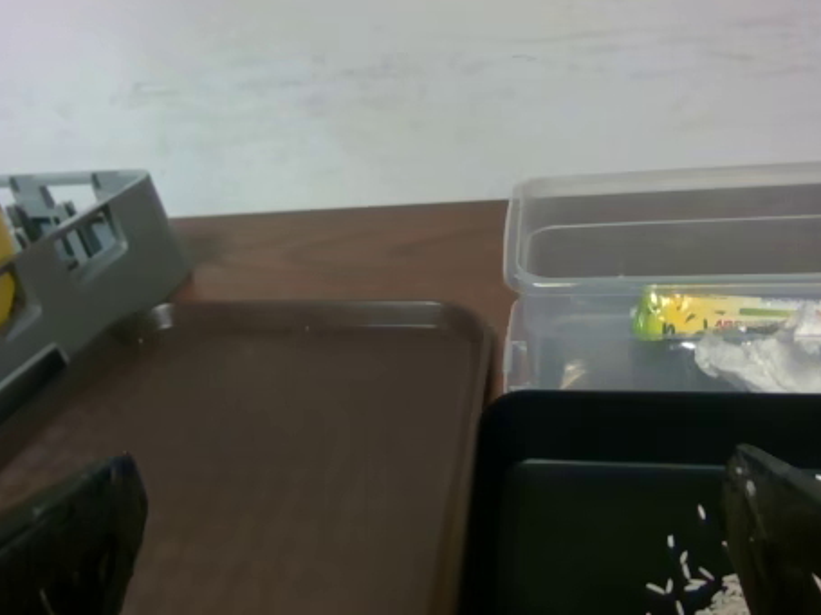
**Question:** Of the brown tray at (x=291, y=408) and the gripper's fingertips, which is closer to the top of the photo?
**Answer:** the brown tray at (x=291, y=408)

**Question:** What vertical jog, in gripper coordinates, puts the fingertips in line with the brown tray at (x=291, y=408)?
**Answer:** down 151 millimeters

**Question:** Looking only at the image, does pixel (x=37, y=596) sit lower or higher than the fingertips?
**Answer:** lower

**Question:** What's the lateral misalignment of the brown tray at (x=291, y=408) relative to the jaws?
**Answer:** left 83 millimeters

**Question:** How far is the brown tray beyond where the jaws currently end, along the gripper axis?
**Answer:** around 231 millimeters

